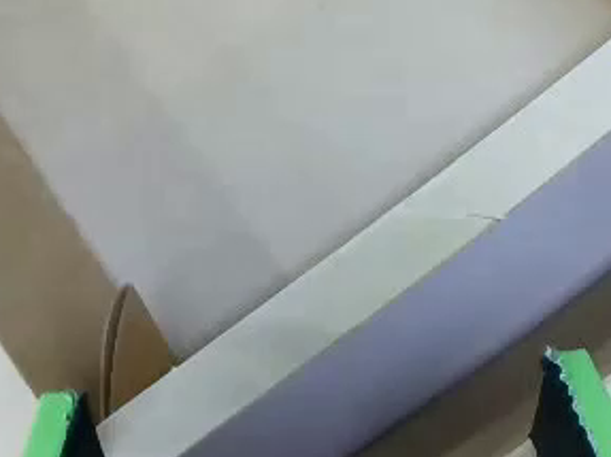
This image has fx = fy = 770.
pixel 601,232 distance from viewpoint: 0.23 m
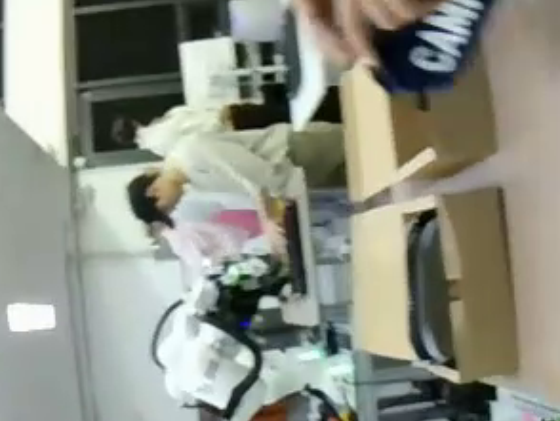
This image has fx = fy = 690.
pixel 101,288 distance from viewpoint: 5.99 m
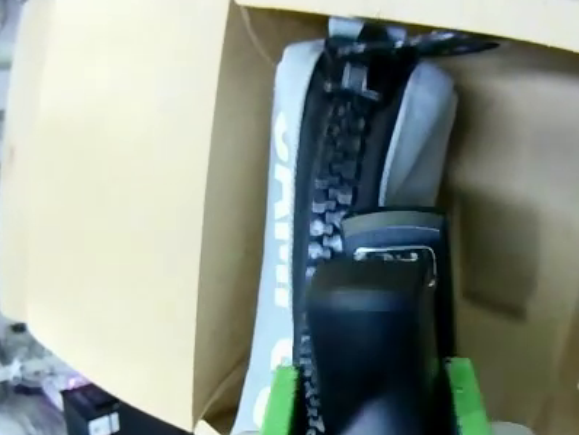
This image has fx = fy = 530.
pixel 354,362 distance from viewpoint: 0.12 m
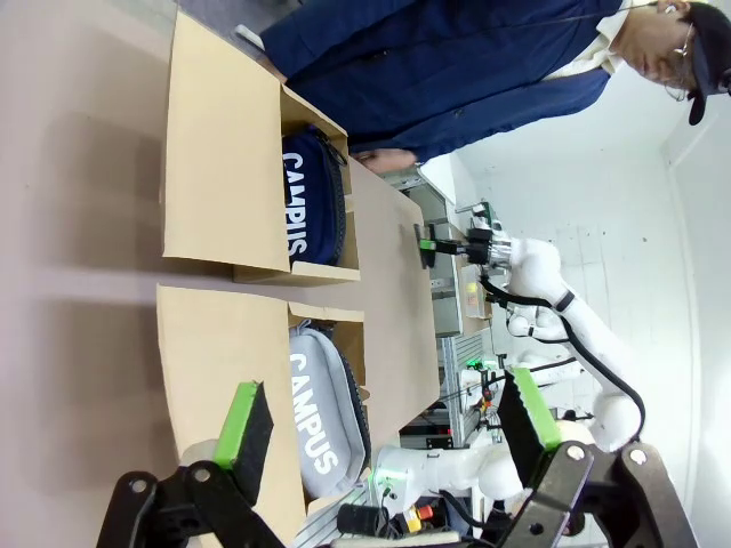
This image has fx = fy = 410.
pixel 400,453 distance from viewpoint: 1.08 m
